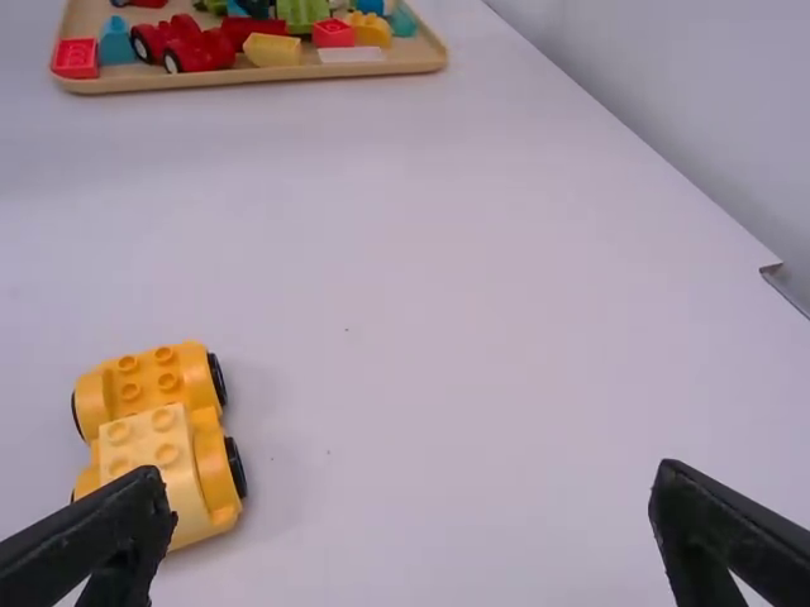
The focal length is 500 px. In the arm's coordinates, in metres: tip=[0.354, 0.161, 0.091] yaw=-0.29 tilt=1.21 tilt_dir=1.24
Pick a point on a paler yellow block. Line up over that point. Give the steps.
Paler yellow block: at (133, 417)
Spot straight below the gripper: below the image
Error right in the image ≈ -0.102 m
Error up in the image ≈ 0.063 m
Image right, in the arm's axes = (cos(yaw), sin(yaw)) = (cos(-0.29), sin(-0.29)) = (0.958, -0.286)
Image up, in the arm's axes = (-sin(yaw), cos(yaw)) = (0.286, 0.958)
Move = error right * image right + error up * image up = -0.102 * (0.958, -0.286) + 0.063 * (0.286, 0.958) = (-0.080, 0.090) m
Target = tip + move = (0.354, 0.161) + (-0.080, 0.090) = (0.274, 0.251) m
Distance to move = sqrt((-0.080)^2 + 0.090^2) = 0.120 m
Already lined up (within 0.02 m)? 0.120 >= 0.02, so no
